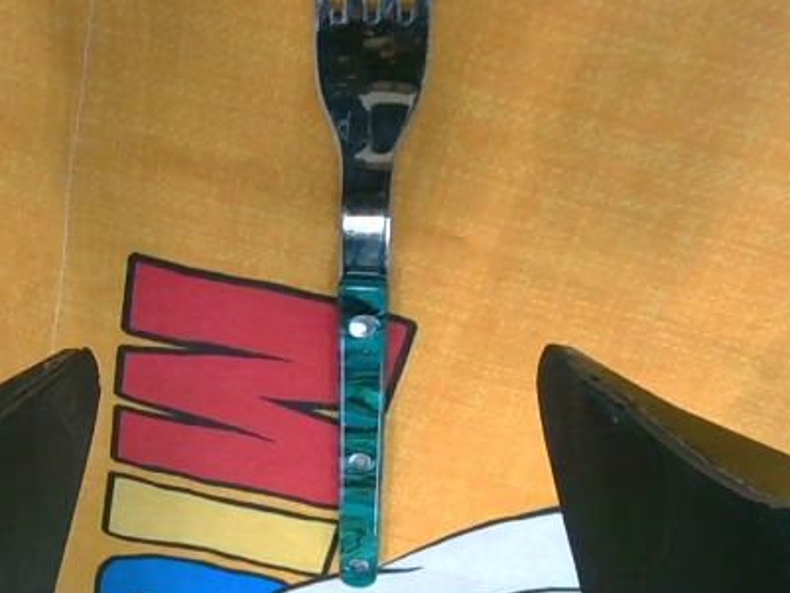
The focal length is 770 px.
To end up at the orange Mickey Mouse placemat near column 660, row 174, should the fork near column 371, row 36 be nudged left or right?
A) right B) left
A
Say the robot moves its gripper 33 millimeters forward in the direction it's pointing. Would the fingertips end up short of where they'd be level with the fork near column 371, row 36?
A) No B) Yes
B
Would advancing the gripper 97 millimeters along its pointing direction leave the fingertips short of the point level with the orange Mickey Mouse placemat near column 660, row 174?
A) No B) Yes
A
